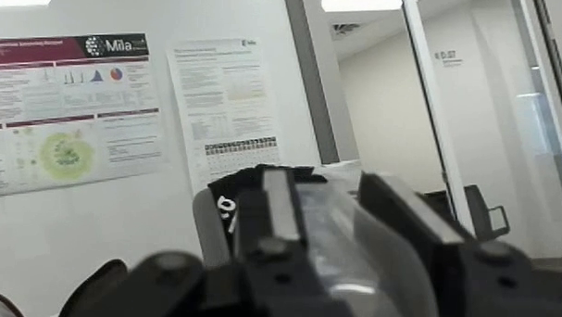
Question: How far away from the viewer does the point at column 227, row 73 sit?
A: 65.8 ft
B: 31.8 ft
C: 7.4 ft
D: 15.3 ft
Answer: C: 7.4 ft

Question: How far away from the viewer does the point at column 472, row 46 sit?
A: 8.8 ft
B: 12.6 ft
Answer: B: 12.6 ft

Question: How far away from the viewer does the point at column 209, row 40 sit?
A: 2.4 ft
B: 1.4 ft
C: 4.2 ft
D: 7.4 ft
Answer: D: 7.4 ft

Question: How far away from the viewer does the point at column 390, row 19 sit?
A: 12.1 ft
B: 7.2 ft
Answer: A: 12.1 ft

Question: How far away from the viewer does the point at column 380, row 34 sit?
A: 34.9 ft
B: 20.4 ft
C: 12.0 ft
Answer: C: 12.0 ft

